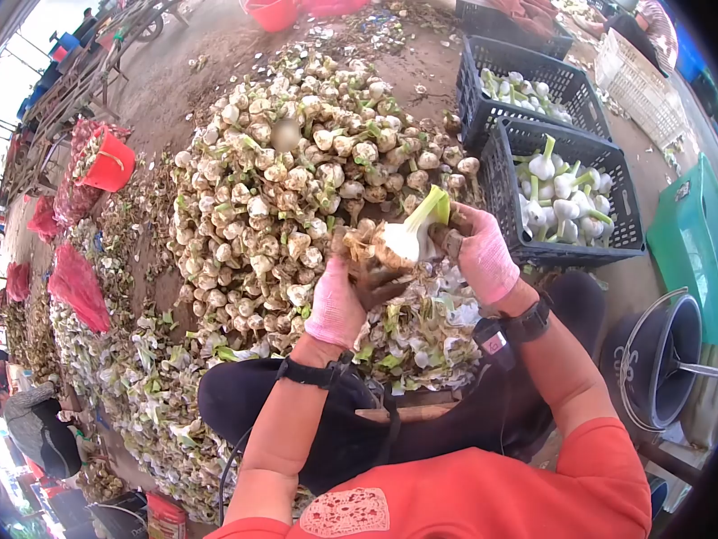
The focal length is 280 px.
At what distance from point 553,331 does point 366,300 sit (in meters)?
0.235

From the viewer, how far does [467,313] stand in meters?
0.605

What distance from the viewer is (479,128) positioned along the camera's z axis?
0.600 metres

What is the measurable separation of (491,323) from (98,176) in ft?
4.505

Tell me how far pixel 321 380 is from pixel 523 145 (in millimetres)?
686

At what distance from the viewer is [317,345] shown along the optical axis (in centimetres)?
28.7

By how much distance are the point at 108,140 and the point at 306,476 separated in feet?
4.393

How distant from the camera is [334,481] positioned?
332 millimetres

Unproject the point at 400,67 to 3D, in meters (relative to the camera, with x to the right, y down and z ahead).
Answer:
(0.160, -0.697, 0.767)

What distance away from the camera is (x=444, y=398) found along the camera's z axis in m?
0.644

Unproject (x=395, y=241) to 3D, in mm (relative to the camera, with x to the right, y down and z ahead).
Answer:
(38, -29, 285)

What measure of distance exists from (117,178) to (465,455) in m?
1.426

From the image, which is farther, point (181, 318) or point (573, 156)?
point (181, 318)

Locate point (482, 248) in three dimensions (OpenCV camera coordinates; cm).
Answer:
(12.9, -2.1, 26.7)

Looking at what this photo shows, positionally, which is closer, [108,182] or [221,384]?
[221,384]

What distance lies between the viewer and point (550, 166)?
0.490 metres

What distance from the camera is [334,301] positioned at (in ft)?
0.917

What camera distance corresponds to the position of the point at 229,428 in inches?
11.12

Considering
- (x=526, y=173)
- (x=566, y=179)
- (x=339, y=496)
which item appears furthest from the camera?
(x=526, y=173)

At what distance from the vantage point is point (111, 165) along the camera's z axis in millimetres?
741

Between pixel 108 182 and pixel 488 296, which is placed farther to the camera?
pixel 108 182

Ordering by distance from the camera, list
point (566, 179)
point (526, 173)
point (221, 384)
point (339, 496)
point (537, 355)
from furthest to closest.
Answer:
point (526, 173) → point (566, 179) → point (221, 384) → point (537, 355) → point (339, 496)

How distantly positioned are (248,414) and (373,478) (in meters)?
0.175
